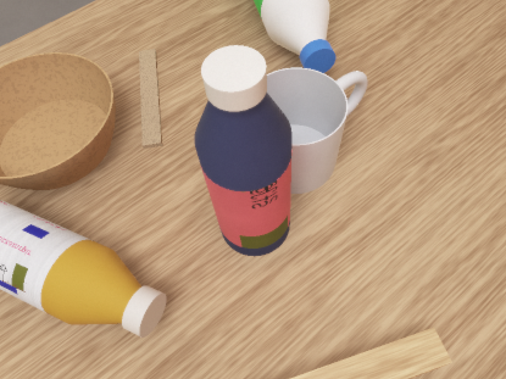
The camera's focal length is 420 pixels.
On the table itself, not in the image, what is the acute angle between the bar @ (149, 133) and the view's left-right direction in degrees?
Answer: about 81°
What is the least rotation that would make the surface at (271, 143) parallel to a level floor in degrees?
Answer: about 66°
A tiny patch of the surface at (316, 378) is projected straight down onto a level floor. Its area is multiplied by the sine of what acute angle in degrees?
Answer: about 90°
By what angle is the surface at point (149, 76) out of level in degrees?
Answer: about 0°
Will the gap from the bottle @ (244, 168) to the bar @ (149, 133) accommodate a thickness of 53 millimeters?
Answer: yes
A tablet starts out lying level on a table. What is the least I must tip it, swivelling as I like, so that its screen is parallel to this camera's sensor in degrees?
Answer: about 31°
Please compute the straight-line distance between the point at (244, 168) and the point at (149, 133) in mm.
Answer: about 189 millimeters
